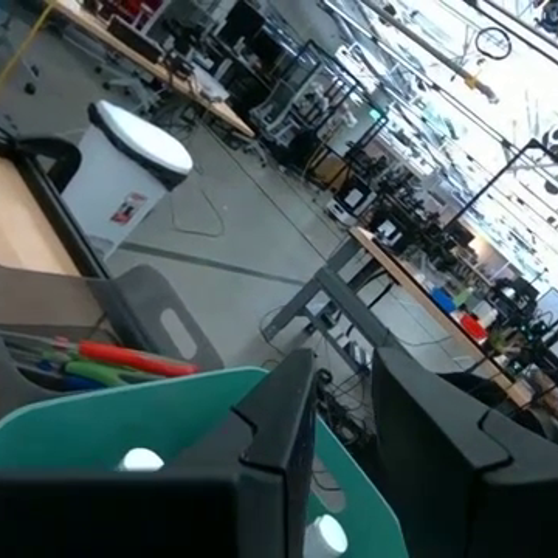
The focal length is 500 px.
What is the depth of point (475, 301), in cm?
276.0
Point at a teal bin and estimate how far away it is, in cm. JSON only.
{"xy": [67, 433], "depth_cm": 24.9}
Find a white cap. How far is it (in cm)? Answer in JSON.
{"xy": [146, 458], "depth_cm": 27.0}
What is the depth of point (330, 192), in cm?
515.6
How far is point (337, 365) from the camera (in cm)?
314.2
